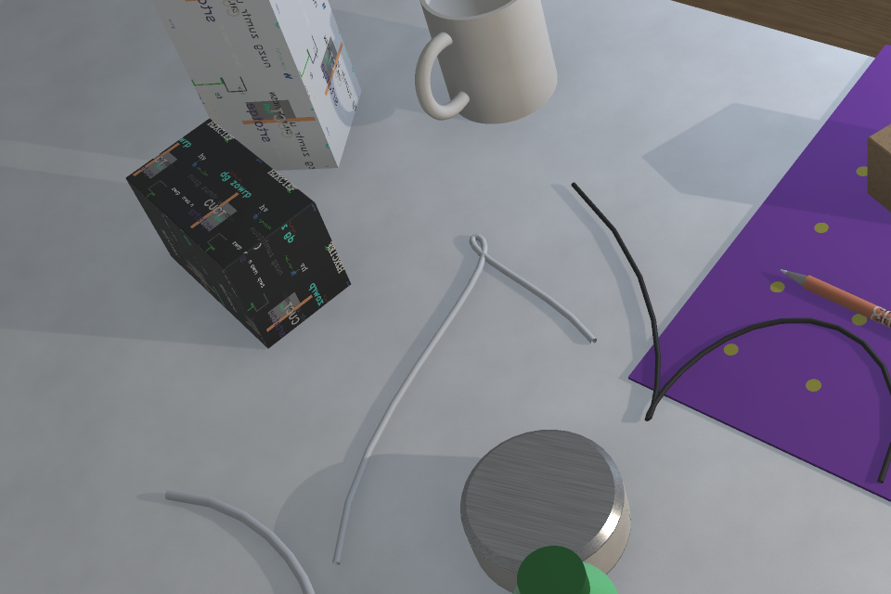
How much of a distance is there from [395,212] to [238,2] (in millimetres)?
168

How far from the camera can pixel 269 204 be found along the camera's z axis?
81.8 centimetres

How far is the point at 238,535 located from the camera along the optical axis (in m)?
0.766

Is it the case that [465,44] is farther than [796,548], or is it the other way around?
[465,44]

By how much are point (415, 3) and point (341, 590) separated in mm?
493

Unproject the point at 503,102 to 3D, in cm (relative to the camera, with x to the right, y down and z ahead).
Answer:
(3.9, -13.1, 91.7)

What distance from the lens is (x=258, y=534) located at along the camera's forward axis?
2.491ft

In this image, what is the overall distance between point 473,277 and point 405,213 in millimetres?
82

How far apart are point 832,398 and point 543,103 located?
12.18 inches

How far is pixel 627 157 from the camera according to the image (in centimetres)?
88.3

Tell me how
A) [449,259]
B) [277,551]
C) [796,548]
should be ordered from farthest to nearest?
[449,259] → [277,551] → [796,548]

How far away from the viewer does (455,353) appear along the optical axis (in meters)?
0.813

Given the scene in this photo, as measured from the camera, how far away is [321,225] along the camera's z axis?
824mm

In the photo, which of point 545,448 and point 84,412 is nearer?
point 545,448

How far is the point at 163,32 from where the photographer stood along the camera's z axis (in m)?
1.092

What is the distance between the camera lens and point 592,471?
27.44 inches

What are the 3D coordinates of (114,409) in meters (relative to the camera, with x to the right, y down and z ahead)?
(-0.205, 0.070, 0.848)
